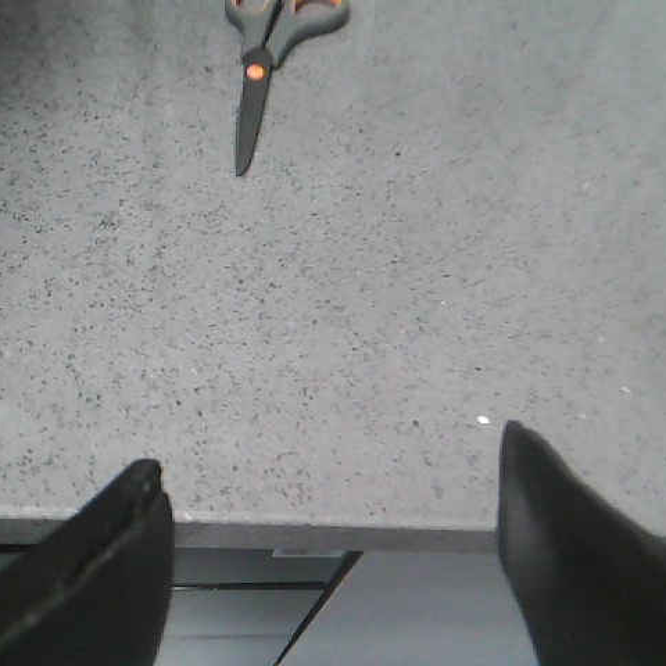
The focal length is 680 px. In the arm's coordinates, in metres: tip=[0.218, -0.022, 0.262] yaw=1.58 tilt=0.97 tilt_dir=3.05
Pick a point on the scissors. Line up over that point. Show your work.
Scissors: at (276, 27)
Going straight down, the gripper lands at: (284, 657)
Gap right in the picture ≈ -0.013 m
Gap up in the picture ≈ 0.359 m
Picture right, in the arm's axes = (cos(yaw), sin(yaw)) = (cos(1.58), sin(1.58)) = (-0.009, 1.000)
Picture up, in the arm's axes = (-sin(yaw), cos(yaw)) = (-1.000, -0.009)
Move = gap right × picture right + gap up × picture up = -0.013 × (-0.009, 1.000) + 0.359 × (-1.000, -0.009) = (-0.359, -0.016) m
Target = tip + move = (0.218, -0.022) + (-0.359, -0.016) = (-0.141, -0.038) m
Length of the move = √((-0.359)² + (-0.016)²) = 0.359 m
Lined up before moving (within 0.02 m)? 0.359 ≥ 0.02, so no
